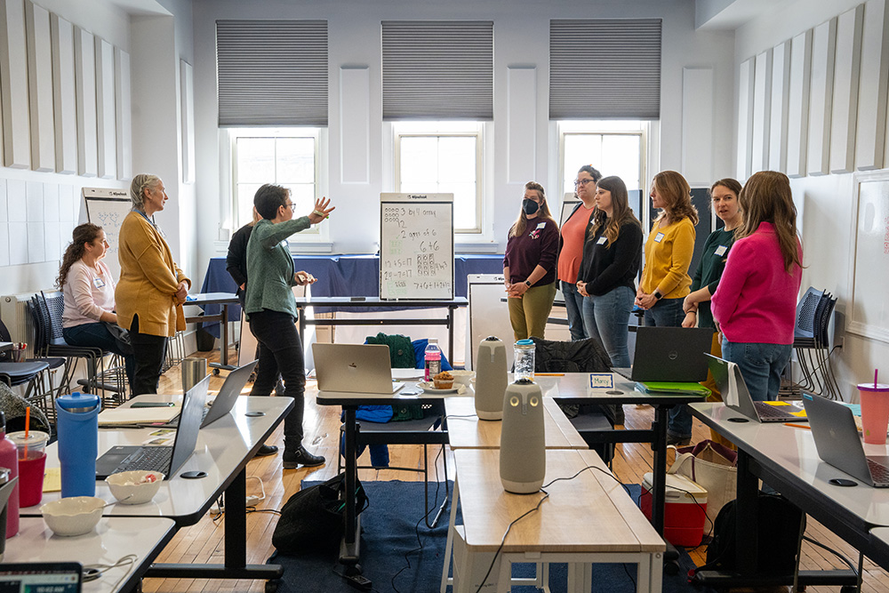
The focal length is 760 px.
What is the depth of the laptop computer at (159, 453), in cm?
191.2
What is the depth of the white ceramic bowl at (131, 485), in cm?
163.1
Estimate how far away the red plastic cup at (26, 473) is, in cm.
160.1
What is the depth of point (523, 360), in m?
3.413
